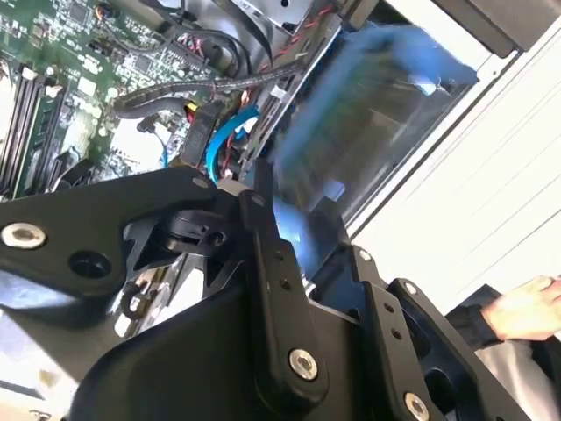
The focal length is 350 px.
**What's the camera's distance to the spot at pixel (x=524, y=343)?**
0.728 m.

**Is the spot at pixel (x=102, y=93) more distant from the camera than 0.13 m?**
Yes.

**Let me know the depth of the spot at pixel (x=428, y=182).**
0.376 m.

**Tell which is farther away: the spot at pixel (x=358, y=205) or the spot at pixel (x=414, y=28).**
The spot at pixel (x=358, y=205).

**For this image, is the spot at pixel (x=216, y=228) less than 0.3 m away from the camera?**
Yes.

